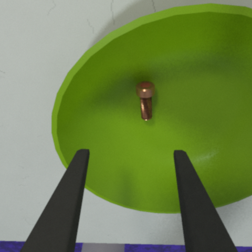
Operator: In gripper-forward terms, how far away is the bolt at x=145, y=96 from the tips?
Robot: 44 millimetres.
